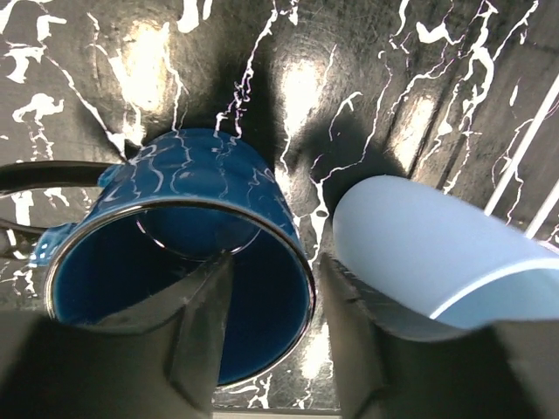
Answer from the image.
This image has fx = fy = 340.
Prompt: Less than 30 cm from the camera: is that where the point at <327, 172> is?
Response: Yep

Prompt: depth from camera for the point at <416, 230>
In centimetres, please.
Response: Around 11.6 cm

Prompt: Figure out whether the point at <257, 190> or the point at <275, 294> is nearer the camera.
Response: The point at <257, 190>

Prompt: Range to the point at <378, 100> (centimetres)?
Response: Around 17.3 cm

Prompt: Range to the point at <351, 140> (centimetres)?
Response: Around 18.2 cm

Prompt: At what distance from the camera does the point at <505, 24> appear (centimetres)?
Response: Around 16.2 cm

